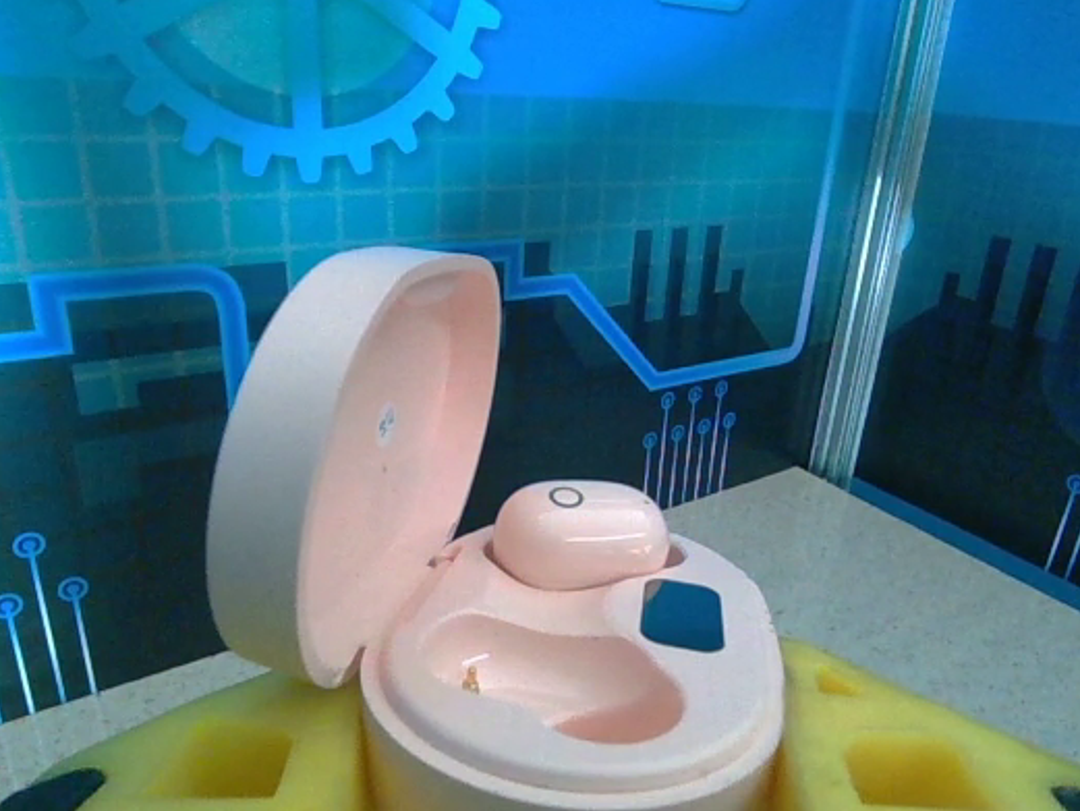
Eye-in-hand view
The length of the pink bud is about 0.8 inches.
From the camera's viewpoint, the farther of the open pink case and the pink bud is the pink bud.
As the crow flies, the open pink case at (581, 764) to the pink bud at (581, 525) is 1.2 inches.
